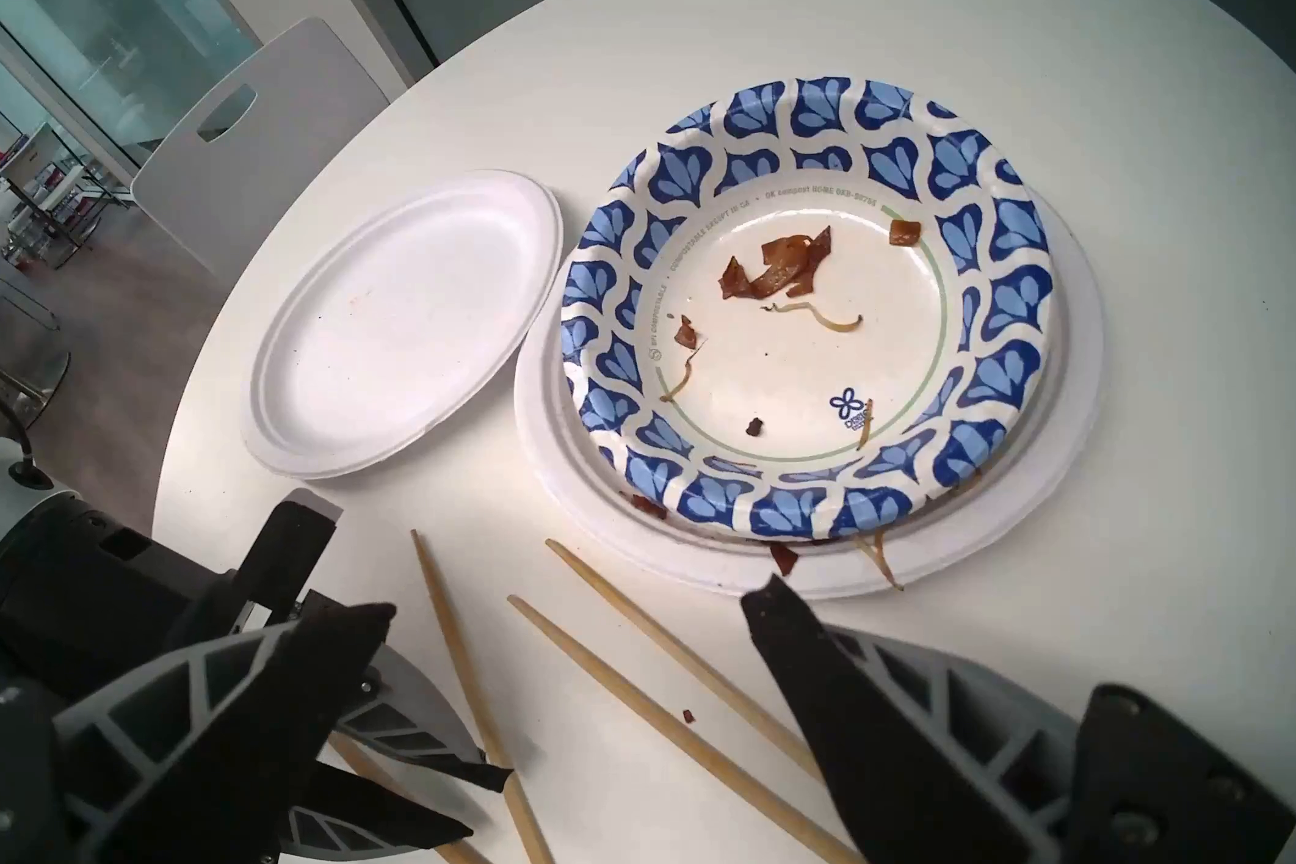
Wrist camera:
Operator: I'm curious how wide the blue-and-white patterned plate @ [802, 155] is.
A. 355mm
B. 177mm
C. 89mm
D. 44mm
Robot: B. 177mm
Operator: What depth would a depth sensor at the camera report for the wider matte white plate @ [395, 328]?
A. 400mm
B. 565mm
Robot: A. 400mm
Operator: what depth is the blue-and-white patterned plate @ [802, 155] at
A. 237mm
B. 347mm
C. 509mm
Robot: A. 237mm
Operator: Give an estimate of the distance between the blue-and-white patterned plate @ [802, 155] and the wider matte white plate @ [395, 328].
A. 173mm
B. 272mm
Robot: B. 272mm
